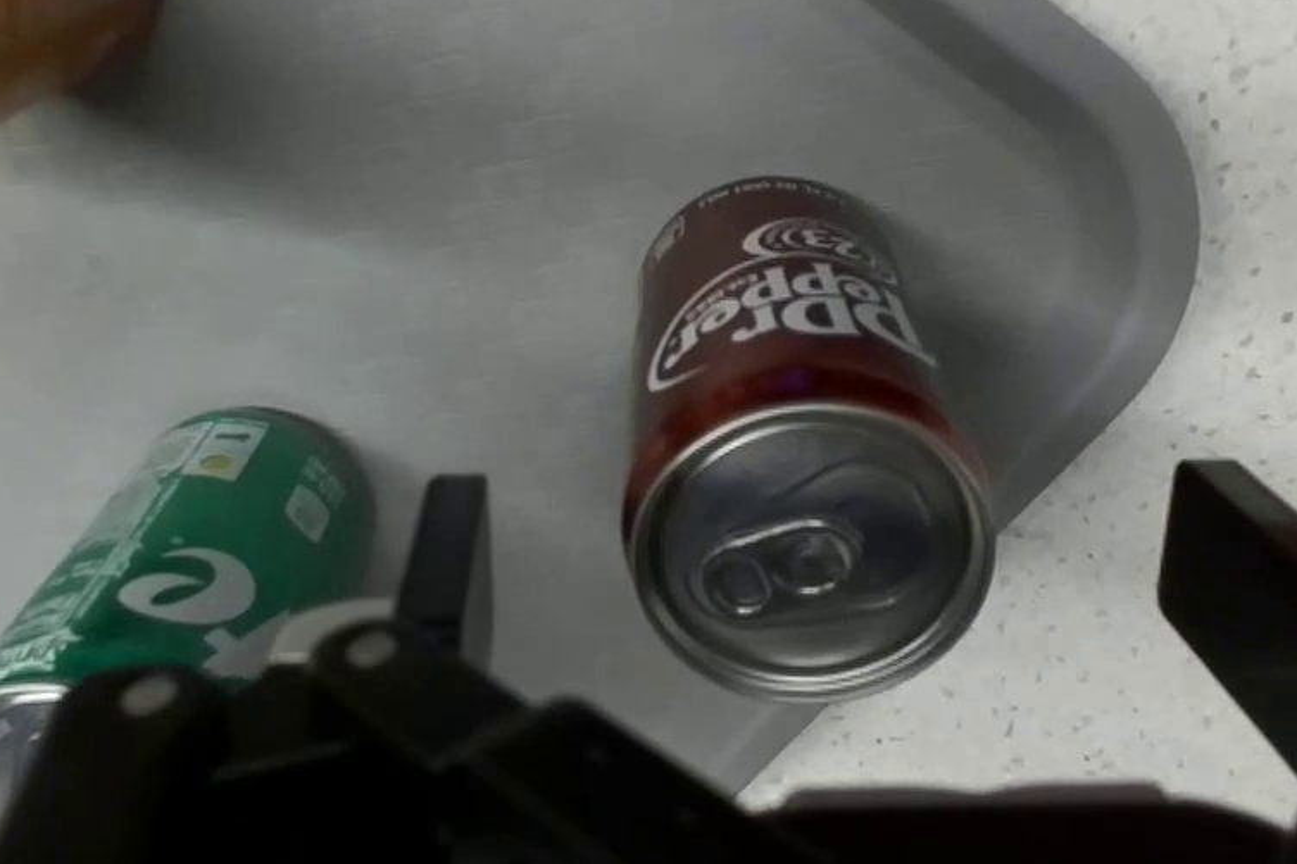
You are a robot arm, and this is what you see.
**To carry something from the green sprite can at column 223, row 547 over to the brown dr pepper can at column 806, row 499, which direction in the camera image does the arm travel, left or right?**
Right

**Interpolating halfway from the brown dr pepper can at column 806, row 499 toward the green sprite can at column 223, row 547, is the new point to the right or left of where you started?**
Left

